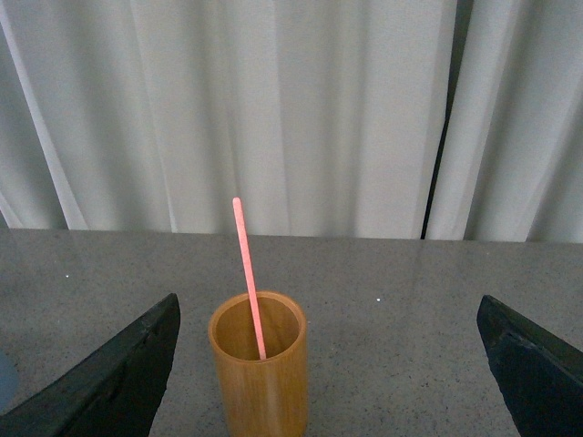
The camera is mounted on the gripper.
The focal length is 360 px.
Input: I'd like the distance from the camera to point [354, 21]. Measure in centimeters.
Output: I'd say 49.6 centimeters.
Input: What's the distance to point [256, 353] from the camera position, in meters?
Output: 0.347 meters.
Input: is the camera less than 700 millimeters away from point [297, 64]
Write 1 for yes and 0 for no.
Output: 1
